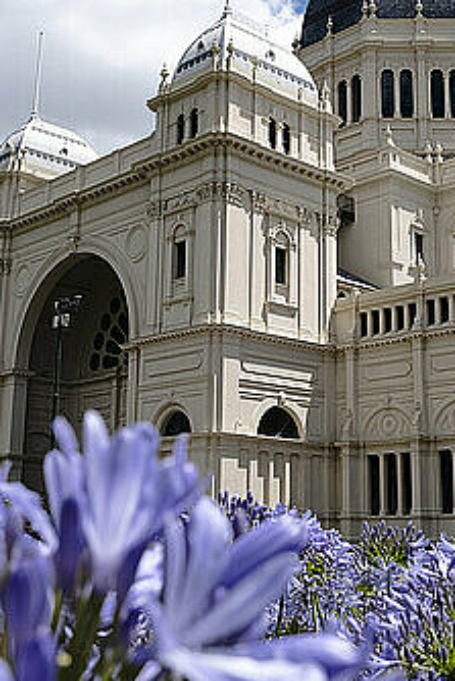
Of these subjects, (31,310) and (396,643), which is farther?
(31,310)

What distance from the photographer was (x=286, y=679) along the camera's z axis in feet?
4.29

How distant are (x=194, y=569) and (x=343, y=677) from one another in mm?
266

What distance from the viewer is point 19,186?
45.4 m

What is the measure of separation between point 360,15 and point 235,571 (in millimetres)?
49603

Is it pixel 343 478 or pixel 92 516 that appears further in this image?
pixel 343 478

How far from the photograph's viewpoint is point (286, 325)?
34.9 meters

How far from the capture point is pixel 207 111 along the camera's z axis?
1362 inches

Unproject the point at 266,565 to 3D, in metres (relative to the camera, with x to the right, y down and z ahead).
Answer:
(0.06, 0.33, 1.45)

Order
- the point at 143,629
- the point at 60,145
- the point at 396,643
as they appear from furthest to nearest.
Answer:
the point at 60,145
the point at 396,643
the point at 143,629

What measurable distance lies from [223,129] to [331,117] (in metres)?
6.15

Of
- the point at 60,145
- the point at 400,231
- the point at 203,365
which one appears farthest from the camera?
the point at 60,145

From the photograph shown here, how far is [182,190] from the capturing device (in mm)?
35375

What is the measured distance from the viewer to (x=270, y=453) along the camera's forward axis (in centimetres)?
3337

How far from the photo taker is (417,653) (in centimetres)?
417

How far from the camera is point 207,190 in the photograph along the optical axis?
34078 millimetres

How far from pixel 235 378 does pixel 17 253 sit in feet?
52.1

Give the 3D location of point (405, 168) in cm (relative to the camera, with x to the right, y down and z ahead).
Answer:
(768, -745, 4141)

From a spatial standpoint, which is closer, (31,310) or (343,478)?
(343,478)

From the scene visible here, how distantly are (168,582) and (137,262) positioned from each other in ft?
118

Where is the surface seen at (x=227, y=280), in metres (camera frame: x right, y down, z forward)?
(0.00, -2.08, 33.31)

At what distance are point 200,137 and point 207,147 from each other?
0.42 meters

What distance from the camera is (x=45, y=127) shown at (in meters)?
49.0
